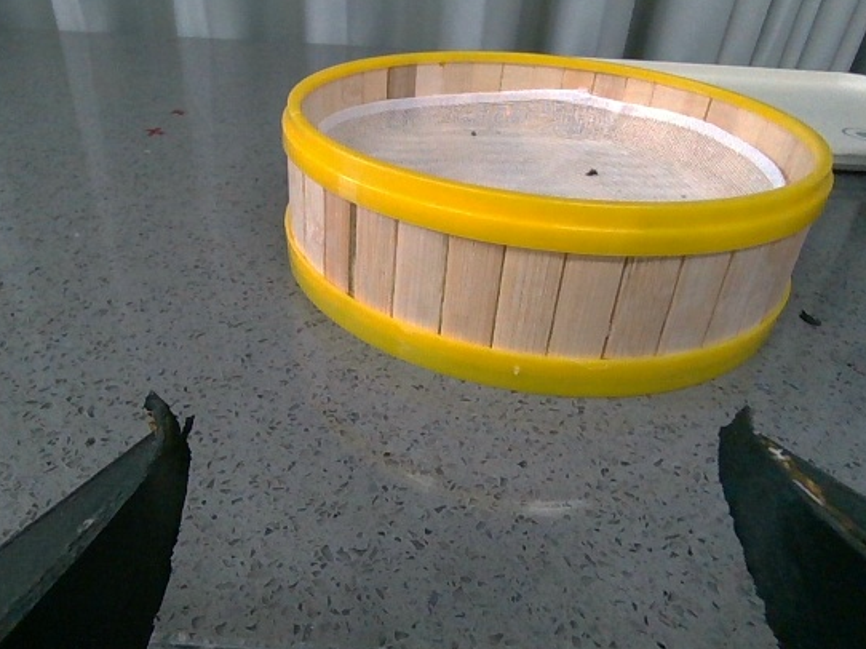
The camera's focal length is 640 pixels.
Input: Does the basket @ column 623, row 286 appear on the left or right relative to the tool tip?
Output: right
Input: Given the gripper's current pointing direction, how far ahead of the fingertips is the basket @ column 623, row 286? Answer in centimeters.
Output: 9.0
